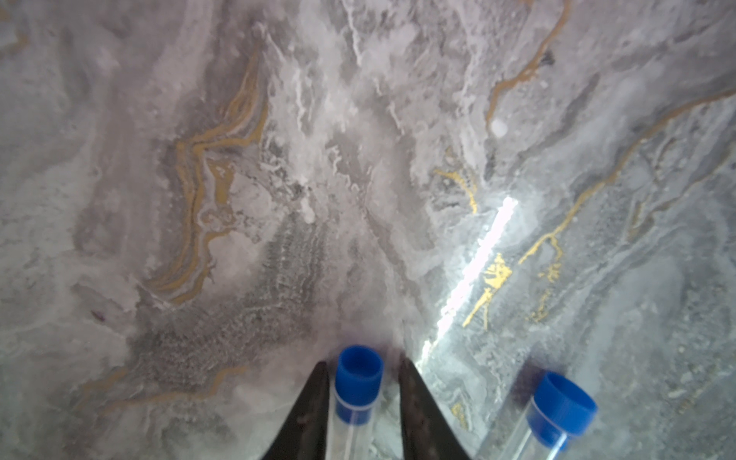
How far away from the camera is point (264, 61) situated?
7.3cm

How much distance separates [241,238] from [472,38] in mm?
90

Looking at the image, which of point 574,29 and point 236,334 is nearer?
point 574,29

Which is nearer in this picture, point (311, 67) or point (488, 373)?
point (311, 67)

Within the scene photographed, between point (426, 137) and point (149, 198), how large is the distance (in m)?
0.090

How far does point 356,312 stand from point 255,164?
0.187 feet

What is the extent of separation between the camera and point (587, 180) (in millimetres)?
82

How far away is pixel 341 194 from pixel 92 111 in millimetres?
78

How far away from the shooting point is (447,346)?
0.096 meters

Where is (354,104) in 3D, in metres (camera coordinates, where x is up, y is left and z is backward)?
(0.035, 0.004, -0.076)

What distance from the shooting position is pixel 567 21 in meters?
0.072

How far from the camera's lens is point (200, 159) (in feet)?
0.261

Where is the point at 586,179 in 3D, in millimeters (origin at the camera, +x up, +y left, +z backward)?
(15, -68, -82)

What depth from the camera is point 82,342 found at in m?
0.094

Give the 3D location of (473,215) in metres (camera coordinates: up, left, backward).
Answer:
(0.005, -0.034, -0.084)

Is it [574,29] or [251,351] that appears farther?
[251,351]

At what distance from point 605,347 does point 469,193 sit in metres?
0.075

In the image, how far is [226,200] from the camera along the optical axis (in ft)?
0.271

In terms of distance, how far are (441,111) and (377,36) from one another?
0.087 ft

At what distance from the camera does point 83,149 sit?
0.079m

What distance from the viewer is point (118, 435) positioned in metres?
0.104
